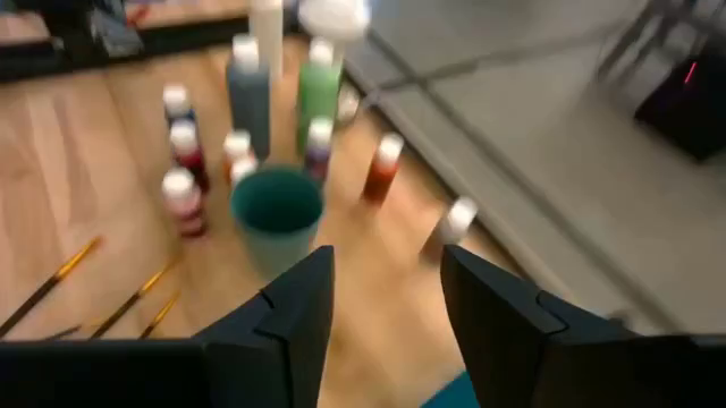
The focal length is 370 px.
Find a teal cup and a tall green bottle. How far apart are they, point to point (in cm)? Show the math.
Teal cup: at (276, 203), depth ≈ 37.3 cm
Tall green bottle: at (319, 88), depth ≈ 43.3 cm
Difference across the image ≈ 13.9 cm
Depth difference = 43.3 - 37.3 = 6.0 cm
Distance = √(difference across the image² + depth difference²) = √(13.9² + 6.0²) = 15.1 cm
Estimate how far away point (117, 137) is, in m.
0.497
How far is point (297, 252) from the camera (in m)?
0.336
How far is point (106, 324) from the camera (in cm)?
35.7
